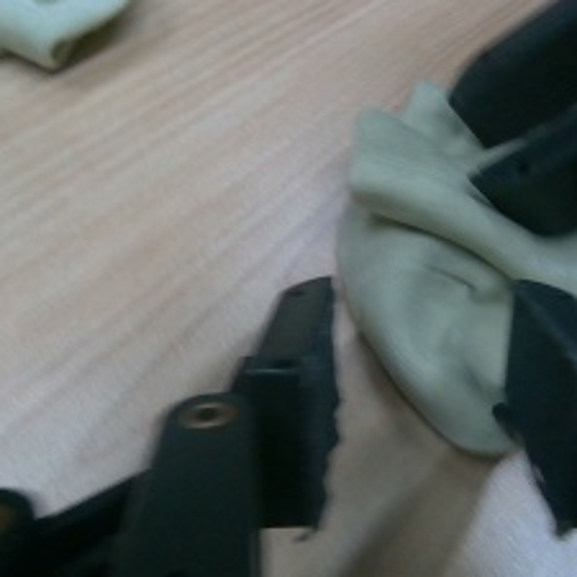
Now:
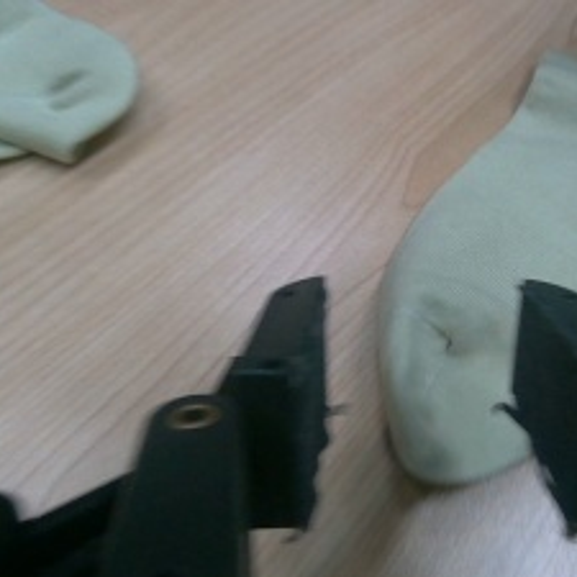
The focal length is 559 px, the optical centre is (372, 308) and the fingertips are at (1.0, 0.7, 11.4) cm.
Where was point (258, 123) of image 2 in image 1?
[281, 41]
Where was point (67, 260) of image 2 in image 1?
[37, 180]
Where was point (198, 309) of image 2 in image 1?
[187, 248]
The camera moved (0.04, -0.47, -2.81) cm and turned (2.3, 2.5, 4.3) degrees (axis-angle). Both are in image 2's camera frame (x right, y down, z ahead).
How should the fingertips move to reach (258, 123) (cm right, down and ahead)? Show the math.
Same point in image 1: (281, 41)
Lens distortion: small
With the camera's turn undone = (281, 41) rotated by (-2.3, -2.5, -4.3) degrees = (239, 74)
Parallax in y = 74 - 123 = -49 px
Pixels from centre = 74 - 308 = -234 px
Depth = (focal length * move down - pixels from centre * move ahead) / parallax = (559 * (-0.47) - (-234) * (-2.81)) / (-49) = (-262.73 - 657.54) / (-49) = -920.27 / (-49) = 18.8 cm
Right of the camera = (x - centre x) * depth / focal length = (258 - 372) * 18.8 / 559 = -3.8 cm
Down from the camera = (y - centre y) * depth / focal length = (123 - 308) * 18.8 / 559 = -6.2 cm
From the fingertips = (right, down, depth) - fingertips = (-3.8, -6.2, 18.8) - (1.0, 0.7, 11.4) = (-4.8, -6.9, 7.4) cm
If I closed now, would that point be between the fingertips? no
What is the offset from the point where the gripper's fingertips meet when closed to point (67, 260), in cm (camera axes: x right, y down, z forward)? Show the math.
Same point in image 1: (37, 180)
Lens distortion: small
With the camera's turn undone = (37, 180) rotated by (-2.3, -2.5, -4.3) degrees = (-2, 227)
Parallax in x = -2 - 67 = -69 px
Pixels from centre = -2 - 372 = -374 px
Depth = (focal length * move right - pixels from centre * move ahead) / parallax = (559 * 0.04 - (-374) * (-2.81)) / (-69) = (22.36 - 1050.94) / (-69) = -1028.58 / (-69) = 14.9 cm
Right of the camera = (x - centre x) * depth / focal length = (67 - 372) * 14.9 / 559 = -8.1 cm
Down from the camera = (y - centre y) * depth / focal length = (260 - 308) * 14.9 / 559 = -1.3 cm
From the fingertips = (right, down, depth) - fingertips = (-8.1, -1.3, 14.9) - (1.0, 0.7, 11.4) = (-9.1, -2.0, 3.5) cm
If I closed now, would that point be between the fingertips? no
